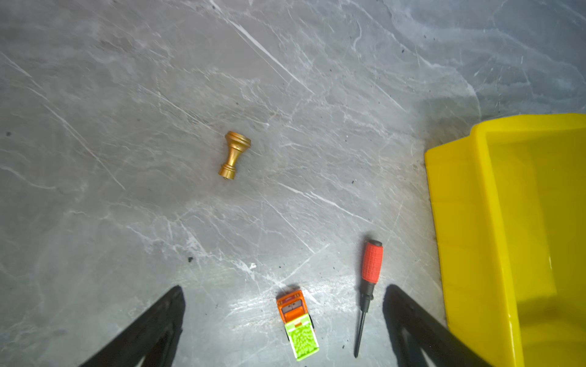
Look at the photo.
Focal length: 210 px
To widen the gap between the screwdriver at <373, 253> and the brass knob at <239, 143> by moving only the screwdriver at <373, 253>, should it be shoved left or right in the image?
right
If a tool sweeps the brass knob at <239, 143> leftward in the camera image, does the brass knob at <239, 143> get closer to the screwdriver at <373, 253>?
no
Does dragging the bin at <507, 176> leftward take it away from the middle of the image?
no
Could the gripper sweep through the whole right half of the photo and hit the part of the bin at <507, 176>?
yes
